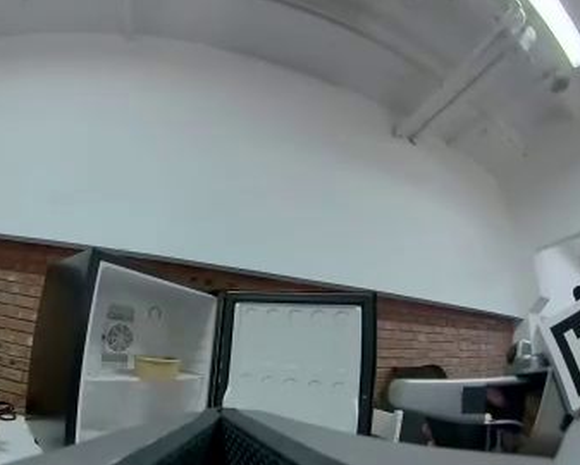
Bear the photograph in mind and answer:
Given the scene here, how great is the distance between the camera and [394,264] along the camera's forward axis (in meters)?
1.682

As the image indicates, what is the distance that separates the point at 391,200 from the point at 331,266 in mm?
766

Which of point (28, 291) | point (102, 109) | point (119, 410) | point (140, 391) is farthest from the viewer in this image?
point (102, 109)

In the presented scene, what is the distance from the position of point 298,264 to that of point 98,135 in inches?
49.53

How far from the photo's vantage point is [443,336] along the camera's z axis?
1.818 metres

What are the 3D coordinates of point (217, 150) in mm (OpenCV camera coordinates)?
(-377, -458, 1378)

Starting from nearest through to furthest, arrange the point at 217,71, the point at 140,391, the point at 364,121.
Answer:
the point at 140,391
the point at 217,71
the point at 364,121

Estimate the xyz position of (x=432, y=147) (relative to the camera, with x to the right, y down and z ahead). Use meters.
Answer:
(1.377, -0.821, 2.476)

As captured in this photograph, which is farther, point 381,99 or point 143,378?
point 381,99

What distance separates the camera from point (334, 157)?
1767 millimetres

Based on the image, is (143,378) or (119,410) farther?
(119,410)

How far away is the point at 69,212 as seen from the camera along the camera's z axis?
91.0 cm

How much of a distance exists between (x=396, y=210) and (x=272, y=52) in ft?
4.796

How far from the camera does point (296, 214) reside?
4.777 ft

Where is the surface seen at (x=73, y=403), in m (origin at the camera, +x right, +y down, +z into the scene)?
(-0.366, 0.300, 0.286)

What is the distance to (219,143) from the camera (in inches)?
55.09

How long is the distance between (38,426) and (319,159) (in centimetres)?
181.0

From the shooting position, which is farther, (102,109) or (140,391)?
(102,109)

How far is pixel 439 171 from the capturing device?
7.762 ft

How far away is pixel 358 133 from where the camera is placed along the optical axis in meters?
1.995

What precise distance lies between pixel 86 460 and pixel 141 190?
1.272 metres

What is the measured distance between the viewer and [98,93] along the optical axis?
3.896 ft

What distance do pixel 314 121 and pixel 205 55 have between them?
893mm
